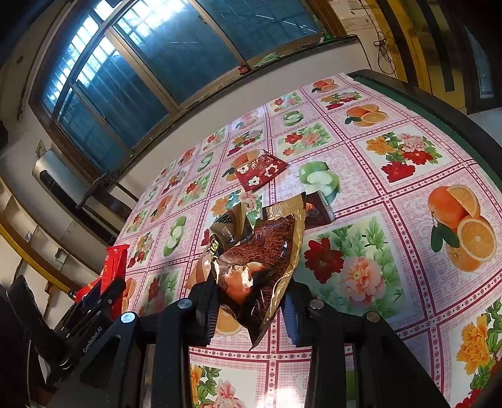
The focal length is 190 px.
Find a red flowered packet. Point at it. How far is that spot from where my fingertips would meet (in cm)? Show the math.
Where the fingertips would meet: pixel (249, 269), depth ≈ 12.9 cm
Red flowered packet: pixel (253, 174), depth ≈ 28.0 cm
Forward = object depth - fingertip depth = 28.0 - 12.9 = 15.1 cm
Right of the fingertips ≈ 0.7 cm
Down from the fingertips ≈ -9.8 cm
Distance = √(forward² + right² + down²) = √(15.1² + 0.7² + (-9.8)²) = 18.0 cm
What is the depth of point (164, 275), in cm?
26.5
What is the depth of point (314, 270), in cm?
15.4
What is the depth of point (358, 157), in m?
0.20
